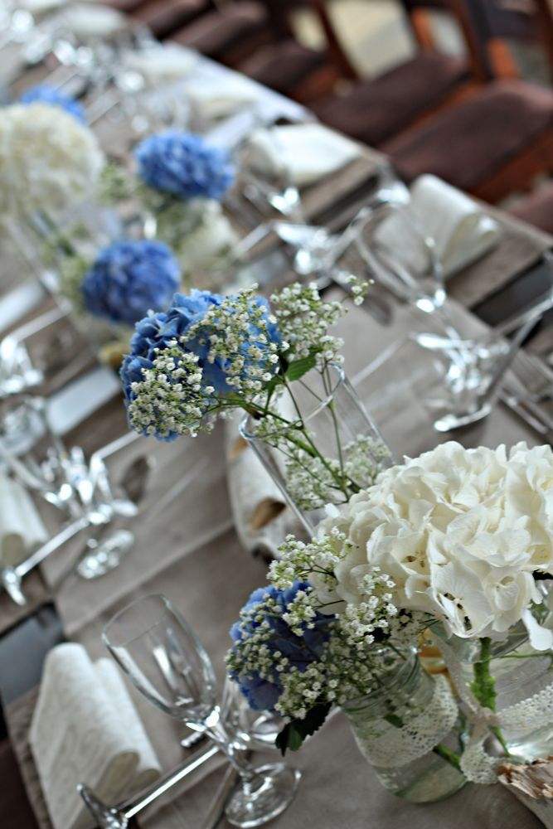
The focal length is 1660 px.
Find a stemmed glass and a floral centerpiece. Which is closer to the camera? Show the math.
Stemmed glass: pixel (429, 294), depth ≈ 144.3 cm
Floral centerpiece: pixel (255, 383), depth ≈ 103.7 cm
Depths: 103.7 < 144.3
Answer: floral centerpiece
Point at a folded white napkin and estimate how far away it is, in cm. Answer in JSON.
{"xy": [442, 226], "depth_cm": 161.4}
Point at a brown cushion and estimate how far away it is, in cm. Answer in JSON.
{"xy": [392, 97], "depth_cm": 256.7}
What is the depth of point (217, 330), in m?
1.024
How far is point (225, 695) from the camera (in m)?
1.169
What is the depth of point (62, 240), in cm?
185.5
